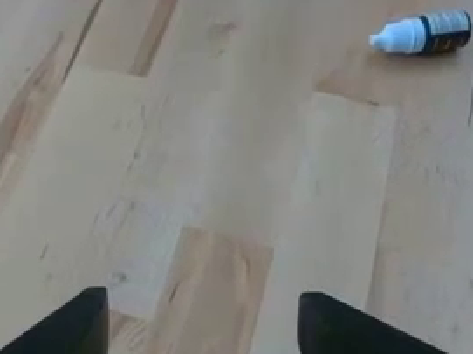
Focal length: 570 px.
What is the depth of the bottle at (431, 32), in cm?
27.7
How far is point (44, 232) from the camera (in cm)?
27.2
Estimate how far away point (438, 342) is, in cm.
23.4
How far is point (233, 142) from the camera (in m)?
0.285
